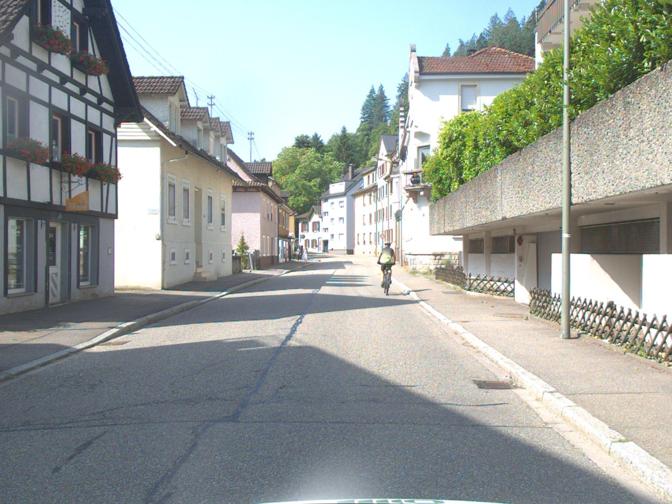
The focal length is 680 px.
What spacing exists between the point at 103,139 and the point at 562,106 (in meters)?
14.0

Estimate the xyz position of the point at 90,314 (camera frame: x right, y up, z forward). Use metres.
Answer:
(-5.72, -1.40, 16.01)

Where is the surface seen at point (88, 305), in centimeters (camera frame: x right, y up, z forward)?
(-643, -133, 1787)

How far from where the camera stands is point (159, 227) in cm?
2502

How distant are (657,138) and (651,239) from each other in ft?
15.7

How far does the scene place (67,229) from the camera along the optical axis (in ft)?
58.9

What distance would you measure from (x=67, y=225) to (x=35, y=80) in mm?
3679

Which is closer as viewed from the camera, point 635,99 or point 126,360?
point 635,99

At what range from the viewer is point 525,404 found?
674 cm

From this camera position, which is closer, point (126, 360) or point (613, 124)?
point (613, 124)

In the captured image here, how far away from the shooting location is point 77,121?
1852 centimetres

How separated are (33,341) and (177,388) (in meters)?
5.75

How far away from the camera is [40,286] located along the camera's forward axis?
54.0ft

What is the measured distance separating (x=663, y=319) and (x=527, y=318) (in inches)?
183

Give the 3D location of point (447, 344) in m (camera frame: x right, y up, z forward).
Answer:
(1.83, -1.45, 11.07)

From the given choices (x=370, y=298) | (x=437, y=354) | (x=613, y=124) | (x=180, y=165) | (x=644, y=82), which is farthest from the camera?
(x=180, y=165)

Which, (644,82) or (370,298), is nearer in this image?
(644,82)

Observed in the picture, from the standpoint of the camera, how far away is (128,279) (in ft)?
82.0

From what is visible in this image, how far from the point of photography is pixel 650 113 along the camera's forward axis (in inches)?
318

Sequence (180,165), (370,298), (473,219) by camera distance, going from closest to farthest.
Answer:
(473,219) < (370,298) < (180,165)

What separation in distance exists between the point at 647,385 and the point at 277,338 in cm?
610

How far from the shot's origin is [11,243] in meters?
16.0

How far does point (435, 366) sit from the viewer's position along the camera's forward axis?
886 centimetres
